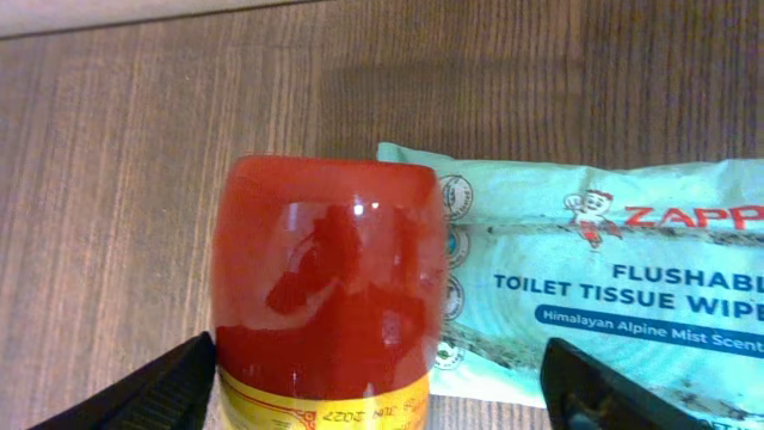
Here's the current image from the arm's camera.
Would the red bottle at 330,255 need a longer hook than the green packet at 605,258 to pull it in to the camera?
Answer:
no
If the image is cropped to the columns between its right edge and the green packet at 605,258's center, is the red bottle at 330,255's center inside the crop?
Answer:
no
Would pushing the red bottle at 330,255 to the right, as seen from the camera, move it toward the green packet at 605,258?
Answer:
yes
